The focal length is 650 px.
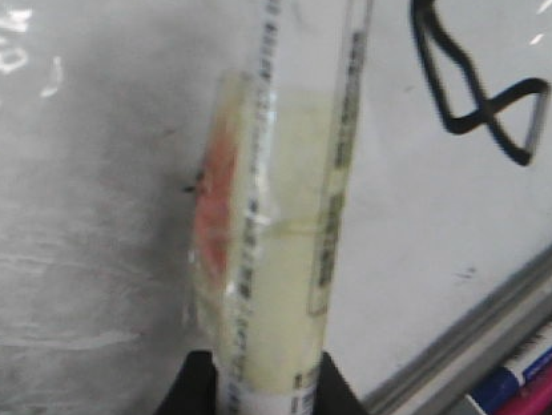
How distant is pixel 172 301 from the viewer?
0.139m

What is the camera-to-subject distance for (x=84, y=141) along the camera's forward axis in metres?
0.122

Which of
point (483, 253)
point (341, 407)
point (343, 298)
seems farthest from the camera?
point (483, 253)

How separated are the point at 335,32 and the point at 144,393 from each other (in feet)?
0.317

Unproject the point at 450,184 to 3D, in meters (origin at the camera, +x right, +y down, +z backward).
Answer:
(0.048, -0.006, -0.181)

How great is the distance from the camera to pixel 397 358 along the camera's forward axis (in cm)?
18.2

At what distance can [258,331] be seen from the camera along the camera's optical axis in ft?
0.265

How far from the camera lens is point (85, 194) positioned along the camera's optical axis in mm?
124

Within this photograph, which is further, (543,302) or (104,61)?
(543,302)

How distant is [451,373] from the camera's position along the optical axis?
18.9cm

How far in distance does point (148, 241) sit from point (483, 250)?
0.107 metres

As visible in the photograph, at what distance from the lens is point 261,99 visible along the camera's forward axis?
72 millimetres

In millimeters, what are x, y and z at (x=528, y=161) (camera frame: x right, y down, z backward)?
(75, -14, -199)

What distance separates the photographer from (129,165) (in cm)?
12.8

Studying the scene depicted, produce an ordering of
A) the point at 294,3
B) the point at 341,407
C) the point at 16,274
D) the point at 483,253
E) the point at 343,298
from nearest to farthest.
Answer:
the point at 294,3 < the point at 341,407 < the point at 16,274 < the point at 343,298 < the point at 483,253

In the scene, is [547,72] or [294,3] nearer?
[294,3]

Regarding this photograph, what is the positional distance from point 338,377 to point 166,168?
0.055m

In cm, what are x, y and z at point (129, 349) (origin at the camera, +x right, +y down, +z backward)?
(-3.0, 2.9, -13.5)

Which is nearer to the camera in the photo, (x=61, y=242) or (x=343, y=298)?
(x=61, y=242)

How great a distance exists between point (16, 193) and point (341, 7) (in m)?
0.074

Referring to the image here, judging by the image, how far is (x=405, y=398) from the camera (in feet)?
0.597

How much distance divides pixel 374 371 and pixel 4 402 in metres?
0.095

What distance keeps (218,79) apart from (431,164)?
68 millimetres
